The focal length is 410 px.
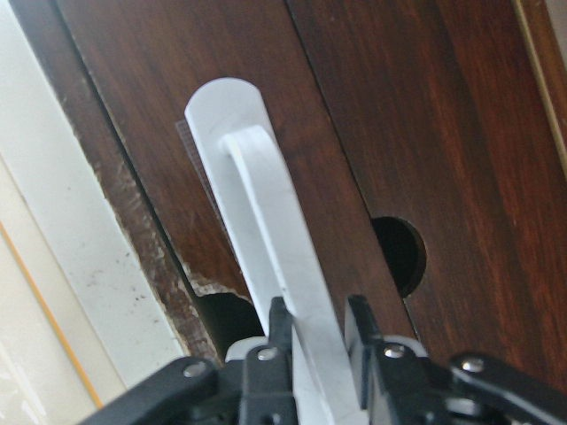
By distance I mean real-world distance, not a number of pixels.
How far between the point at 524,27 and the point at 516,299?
124 mm

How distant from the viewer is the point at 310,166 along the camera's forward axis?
0.171 m

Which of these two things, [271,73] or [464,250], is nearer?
[271,73]

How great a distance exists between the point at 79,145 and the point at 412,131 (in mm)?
134

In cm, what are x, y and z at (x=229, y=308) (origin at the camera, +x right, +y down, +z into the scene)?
(-2.5, 4.0, 16.8)

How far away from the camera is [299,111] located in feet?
0.552

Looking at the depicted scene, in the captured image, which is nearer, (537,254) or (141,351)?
(141,351)

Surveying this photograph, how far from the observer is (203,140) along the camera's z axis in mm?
153

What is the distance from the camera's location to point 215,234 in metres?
0.165

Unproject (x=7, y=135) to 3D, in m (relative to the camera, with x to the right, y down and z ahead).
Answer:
(-0.103, -0.027, 0.151)

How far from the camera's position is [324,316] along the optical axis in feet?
0.453

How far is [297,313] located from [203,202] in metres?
0.059

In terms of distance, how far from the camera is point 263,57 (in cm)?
16.3

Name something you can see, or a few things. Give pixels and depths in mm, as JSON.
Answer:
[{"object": "white handle", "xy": [265, 222], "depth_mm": 134}]

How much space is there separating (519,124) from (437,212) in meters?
0.055

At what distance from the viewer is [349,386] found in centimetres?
14.1

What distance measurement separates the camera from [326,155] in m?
0.172

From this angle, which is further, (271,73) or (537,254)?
(537,254)
